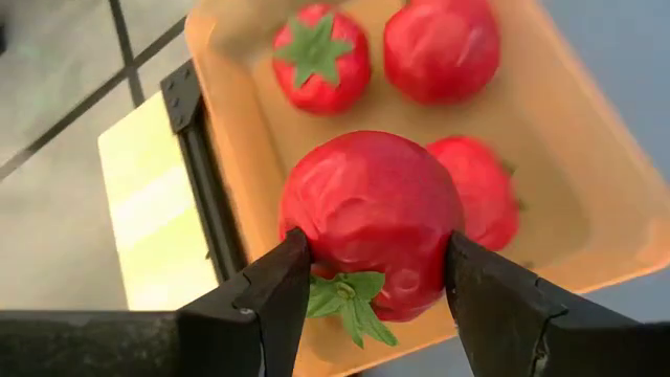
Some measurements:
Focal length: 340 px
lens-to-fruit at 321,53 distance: 205 millimeters
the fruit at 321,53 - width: 64 millimeters
